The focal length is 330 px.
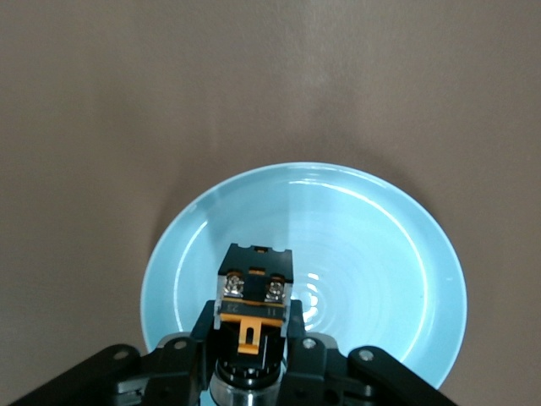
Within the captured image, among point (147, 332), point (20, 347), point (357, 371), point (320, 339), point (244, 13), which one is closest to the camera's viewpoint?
point (357, 371)

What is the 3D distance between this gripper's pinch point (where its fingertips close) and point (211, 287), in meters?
0.049

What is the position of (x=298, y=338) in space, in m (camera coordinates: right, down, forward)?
(0.010, 0.049, 0.122)

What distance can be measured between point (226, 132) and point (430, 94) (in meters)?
0.113

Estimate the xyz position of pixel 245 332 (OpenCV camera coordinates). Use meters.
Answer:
(-0.011, 0.048, 0.125)

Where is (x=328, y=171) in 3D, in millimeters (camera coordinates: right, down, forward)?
(30, -19, 176)

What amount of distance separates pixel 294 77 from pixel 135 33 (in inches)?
3.42

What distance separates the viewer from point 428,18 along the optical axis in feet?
0.547

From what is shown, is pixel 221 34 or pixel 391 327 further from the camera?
pixel 391 327

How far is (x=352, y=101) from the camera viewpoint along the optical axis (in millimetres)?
178

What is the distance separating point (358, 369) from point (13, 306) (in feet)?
0.743

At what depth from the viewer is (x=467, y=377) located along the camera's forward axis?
22.0 cm

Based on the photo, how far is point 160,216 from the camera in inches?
7.73

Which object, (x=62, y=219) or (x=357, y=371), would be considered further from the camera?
(x=62, y=219)

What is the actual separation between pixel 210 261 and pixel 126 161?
0.249 ft

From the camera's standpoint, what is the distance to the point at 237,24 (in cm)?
16.9

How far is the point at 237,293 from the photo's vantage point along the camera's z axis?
0.125m

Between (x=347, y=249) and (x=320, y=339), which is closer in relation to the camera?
(x=320, y=339)

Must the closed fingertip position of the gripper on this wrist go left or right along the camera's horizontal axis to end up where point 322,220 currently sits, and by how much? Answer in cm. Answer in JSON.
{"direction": "right", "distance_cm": 3.9}

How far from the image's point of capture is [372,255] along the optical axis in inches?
7.70

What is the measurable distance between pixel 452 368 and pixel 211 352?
176 mm

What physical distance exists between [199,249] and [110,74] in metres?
0.109

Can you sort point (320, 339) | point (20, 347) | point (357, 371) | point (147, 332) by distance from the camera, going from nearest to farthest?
point (357, 371) → point (320, 339) → point (147, 332) → point (20, 347)

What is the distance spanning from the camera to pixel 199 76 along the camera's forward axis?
0.578 ft

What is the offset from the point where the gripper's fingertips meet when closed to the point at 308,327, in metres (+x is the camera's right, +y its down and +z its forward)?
(0.033, 0.015, 0.045)

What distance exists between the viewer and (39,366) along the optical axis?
0.739ft

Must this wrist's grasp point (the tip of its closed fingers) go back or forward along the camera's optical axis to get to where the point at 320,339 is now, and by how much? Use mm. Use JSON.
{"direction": "back", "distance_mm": 39}
